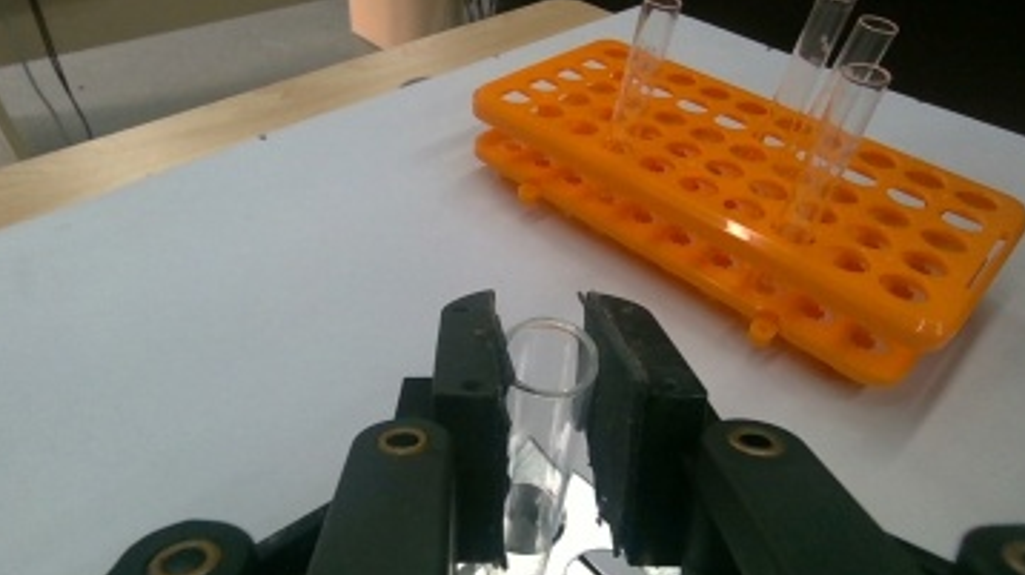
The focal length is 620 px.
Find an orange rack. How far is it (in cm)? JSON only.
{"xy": [863, 293], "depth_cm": 22.9}
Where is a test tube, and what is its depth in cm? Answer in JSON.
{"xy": [863, 78], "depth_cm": 20.9}
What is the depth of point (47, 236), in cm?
31.1
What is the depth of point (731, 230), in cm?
25.7
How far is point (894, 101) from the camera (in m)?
0.453
